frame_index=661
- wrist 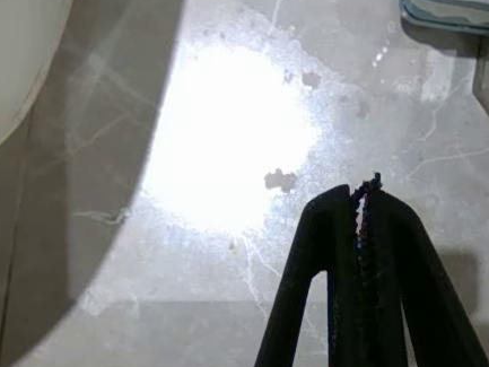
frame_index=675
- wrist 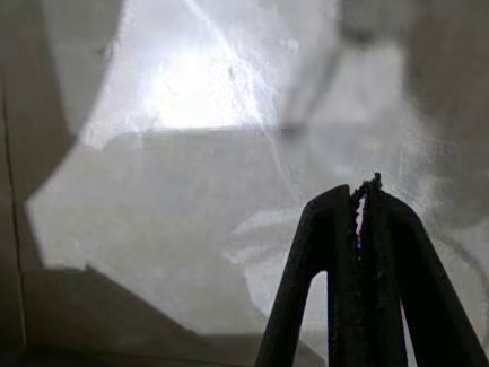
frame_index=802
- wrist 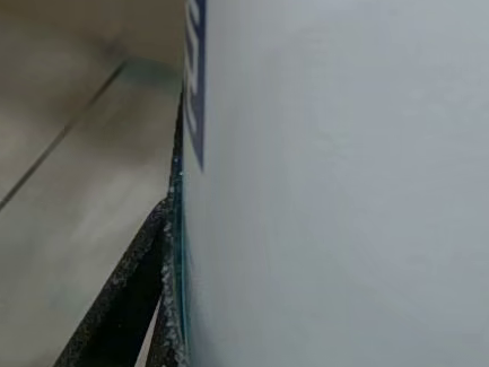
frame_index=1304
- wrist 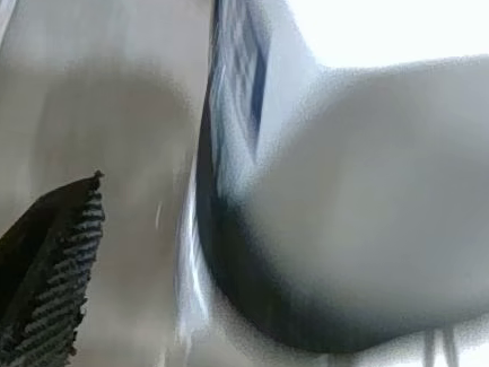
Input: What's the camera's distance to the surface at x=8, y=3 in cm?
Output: 30.6 cm
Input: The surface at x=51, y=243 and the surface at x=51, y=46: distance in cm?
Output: 22.7 cm
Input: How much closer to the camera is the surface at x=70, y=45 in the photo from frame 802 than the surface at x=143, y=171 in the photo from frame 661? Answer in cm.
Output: 16.8 cm
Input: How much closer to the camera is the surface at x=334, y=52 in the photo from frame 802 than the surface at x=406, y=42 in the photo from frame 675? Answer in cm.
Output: 47.4 cm
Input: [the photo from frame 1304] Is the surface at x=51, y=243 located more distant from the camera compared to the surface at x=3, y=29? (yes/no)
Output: no
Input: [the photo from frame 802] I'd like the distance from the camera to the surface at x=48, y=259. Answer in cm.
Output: 31.7 cm
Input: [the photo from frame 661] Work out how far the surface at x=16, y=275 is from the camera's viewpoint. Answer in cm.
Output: 61.1 cm
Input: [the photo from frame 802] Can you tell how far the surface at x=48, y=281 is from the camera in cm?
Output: 31.0 cm
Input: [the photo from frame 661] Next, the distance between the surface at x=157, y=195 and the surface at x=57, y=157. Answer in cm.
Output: 8.7 cm
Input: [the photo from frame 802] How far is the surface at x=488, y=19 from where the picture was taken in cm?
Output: 4.2 cm
